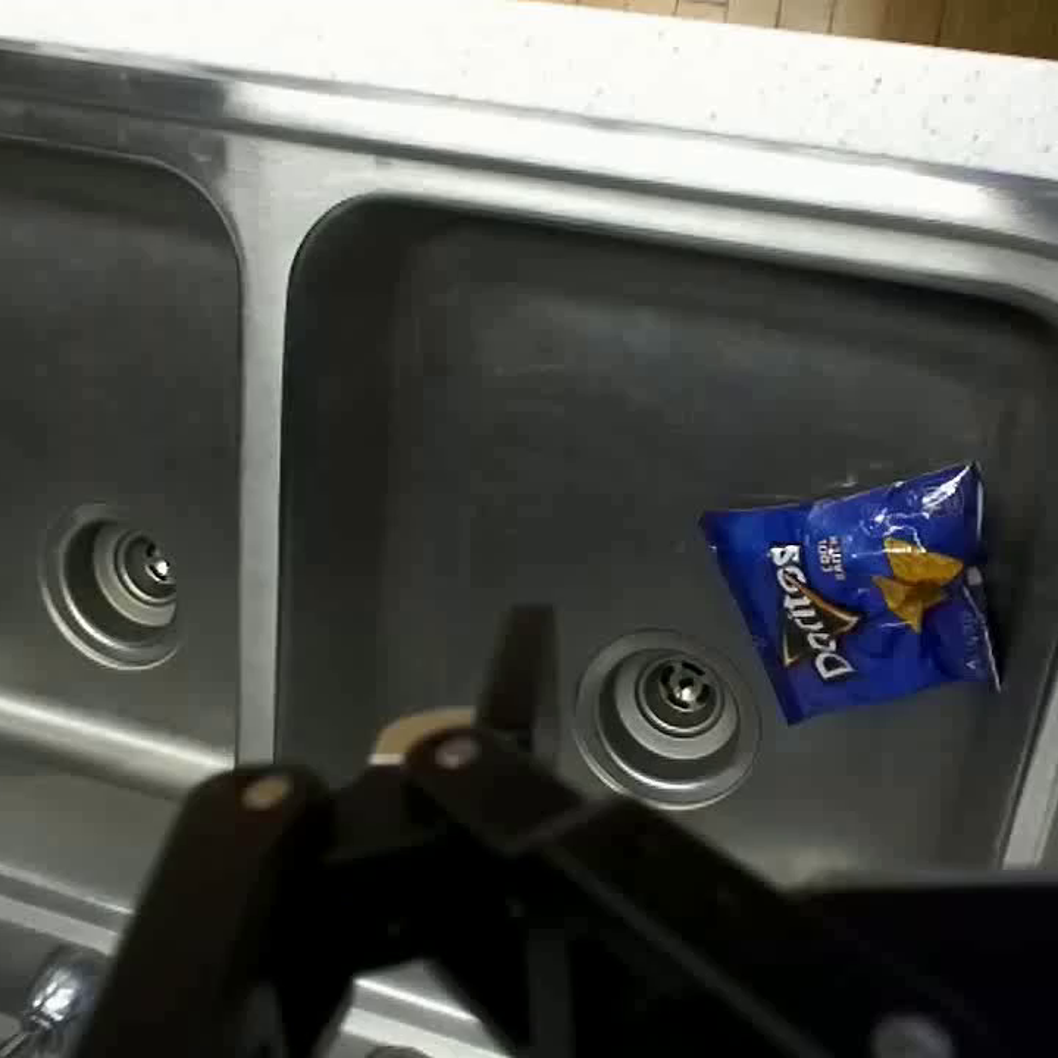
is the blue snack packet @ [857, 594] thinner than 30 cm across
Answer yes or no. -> Yes.
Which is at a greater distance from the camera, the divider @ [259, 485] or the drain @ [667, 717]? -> The drain.
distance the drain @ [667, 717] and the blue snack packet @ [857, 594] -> ~18.0 cm.
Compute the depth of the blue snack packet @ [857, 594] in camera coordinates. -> ~54.2 cm.
